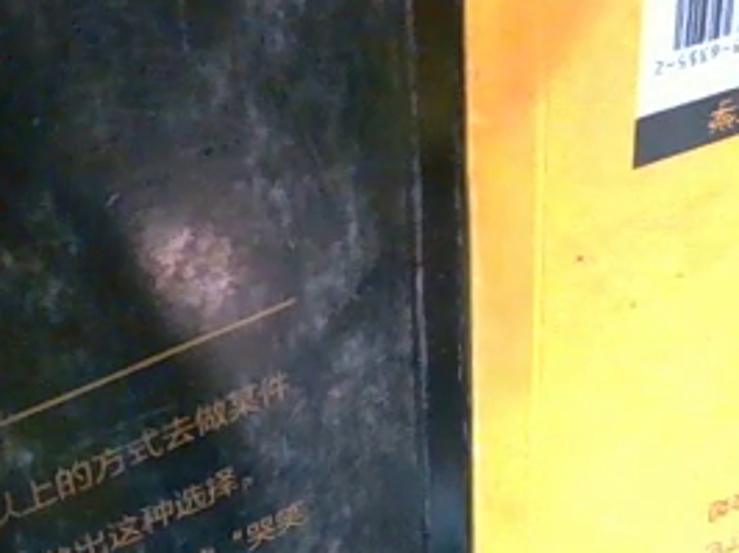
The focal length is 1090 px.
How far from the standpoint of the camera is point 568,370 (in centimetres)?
11.7

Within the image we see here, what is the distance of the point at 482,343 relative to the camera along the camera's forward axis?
10.9cm

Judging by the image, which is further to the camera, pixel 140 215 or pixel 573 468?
pixel 573 468

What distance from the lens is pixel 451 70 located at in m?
0.09

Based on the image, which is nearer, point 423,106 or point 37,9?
point 37,9

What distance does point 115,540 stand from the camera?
0.09 m

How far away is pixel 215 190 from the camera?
83 millimetres

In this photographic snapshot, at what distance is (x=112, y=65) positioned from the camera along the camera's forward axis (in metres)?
0.07

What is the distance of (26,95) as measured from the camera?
0.07 metres

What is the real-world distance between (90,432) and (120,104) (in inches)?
1.02

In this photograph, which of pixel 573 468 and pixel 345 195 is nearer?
pixel 345 195

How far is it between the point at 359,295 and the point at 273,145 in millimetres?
18

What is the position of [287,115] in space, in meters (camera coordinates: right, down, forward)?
(-0.007, -0.012, 0.085)

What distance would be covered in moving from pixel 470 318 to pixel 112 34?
0.05m

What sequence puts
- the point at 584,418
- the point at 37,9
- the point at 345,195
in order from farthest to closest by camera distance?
the point at 584,418 → the point at 345,195 → the point at 37,9

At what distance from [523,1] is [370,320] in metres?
0.03

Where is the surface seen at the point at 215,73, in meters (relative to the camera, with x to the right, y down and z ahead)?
(-0.011, -0.015, 0.079)

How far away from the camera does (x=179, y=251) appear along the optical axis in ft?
0.27

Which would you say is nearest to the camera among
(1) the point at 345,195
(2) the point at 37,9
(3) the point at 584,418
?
(2) the point at 37,9

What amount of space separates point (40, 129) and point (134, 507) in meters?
0.03

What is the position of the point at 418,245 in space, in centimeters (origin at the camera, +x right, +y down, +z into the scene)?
(0.4, -0.3, 9.9)

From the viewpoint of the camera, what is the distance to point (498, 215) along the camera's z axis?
0.10 metres

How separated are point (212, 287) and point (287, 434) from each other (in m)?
0.02
